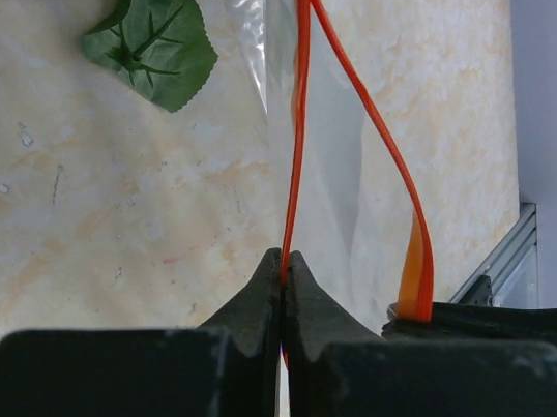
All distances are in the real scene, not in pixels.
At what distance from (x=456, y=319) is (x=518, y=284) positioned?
0.619m

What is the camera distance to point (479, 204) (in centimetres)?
52.5

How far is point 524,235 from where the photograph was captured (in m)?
0.645

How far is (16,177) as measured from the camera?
18.0 centimetres

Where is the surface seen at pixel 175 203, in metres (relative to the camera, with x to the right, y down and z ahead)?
(-0.059, -0.003, 0.234)

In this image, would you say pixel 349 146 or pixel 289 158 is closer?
pixel 289 158

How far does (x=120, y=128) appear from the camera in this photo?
20.8cm

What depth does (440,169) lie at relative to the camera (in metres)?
0.443

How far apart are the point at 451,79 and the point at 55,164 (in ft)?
1.337

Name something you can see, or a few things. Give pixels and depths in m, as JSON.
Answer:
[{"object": "green leaf", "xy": [151, 38], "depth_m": 0.210}]

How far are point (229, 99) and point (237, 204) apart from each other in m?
0.066

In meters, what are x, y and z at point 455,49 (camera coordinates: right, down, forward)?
(0.194, -0.175, 0.439)

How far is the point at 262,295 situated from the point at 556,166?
681 millimetres

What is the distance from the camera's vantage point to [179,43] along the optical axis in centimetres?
21.7

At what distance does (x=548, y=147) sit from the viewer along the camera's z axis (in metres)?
0.612

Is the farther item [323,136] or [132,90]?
[323,136]

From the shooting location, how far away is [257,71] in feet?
0.864

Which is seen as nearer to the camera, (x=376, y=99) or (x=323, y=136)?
(x=323, y=136)
